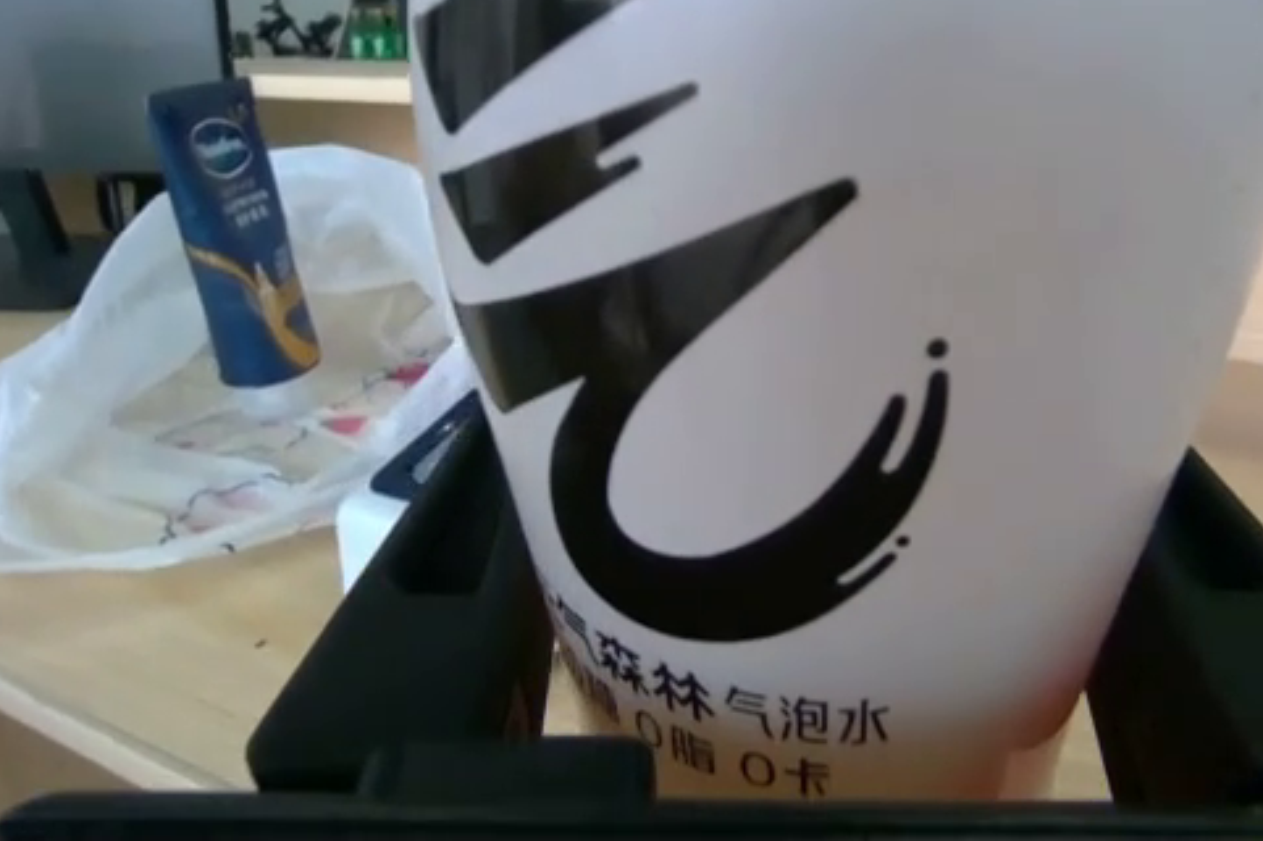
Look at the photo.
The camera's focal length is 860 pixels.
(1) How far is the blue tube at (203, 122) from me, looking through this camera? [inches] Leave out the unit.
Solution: 18.5
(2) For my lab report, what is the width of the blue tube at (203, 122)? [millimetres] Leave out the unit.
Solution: 59
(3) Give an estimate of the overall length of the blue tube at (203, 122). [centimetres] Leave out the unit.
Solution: 17.2
